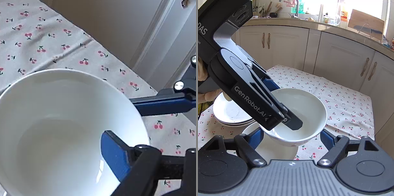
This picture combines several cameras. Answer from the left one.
**Question:** Could you estimate how far the white bowl at column 65, row 135 is from the camera? Answer in a sentence.
**Answer:** That's 17 cm.

**Question:** The spot at column 85, row 130 and the spot at column 77, row 61: which one is nearer to the camera? Answer in a sentence.
**Answer:** The closer one is the spot at column 85, row 130.

**Question:** Estimate the real-world distance between the spot at column 126, row 137 and the white bowl at column 65, row 135. Tell me briefly.
**Answer:** Looks like 4 cm.

**Question:** From the camera's point of view, is the spot at column 70, row 57 or the spot at column 48, row 141 farther away? Answer in a sentence.
**Answer:** The spot at column 70, row 57 is the more distant one.

